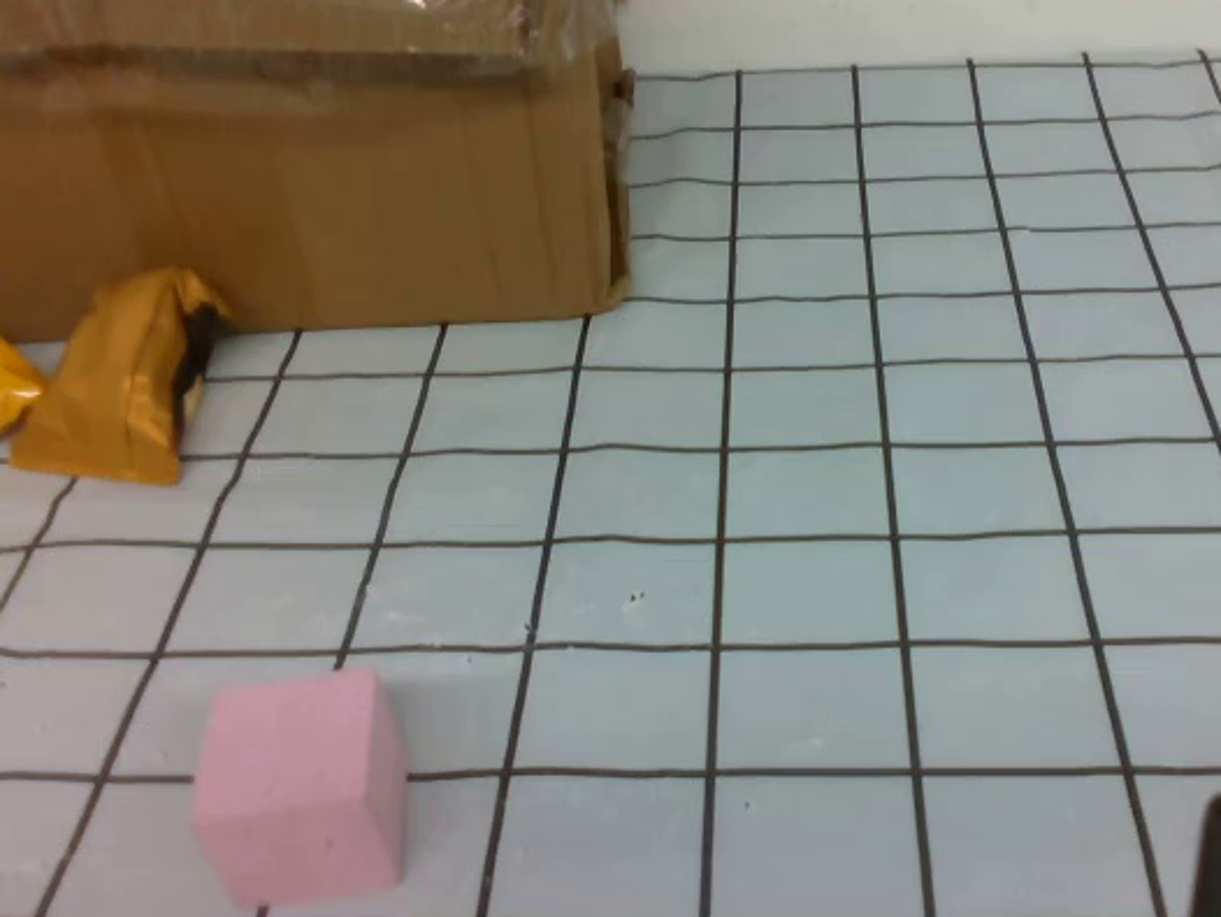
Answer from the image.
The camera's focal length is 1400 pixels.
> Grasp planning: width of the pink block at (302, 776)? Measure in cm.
4.8
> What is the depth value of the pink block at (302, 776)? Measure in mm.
304
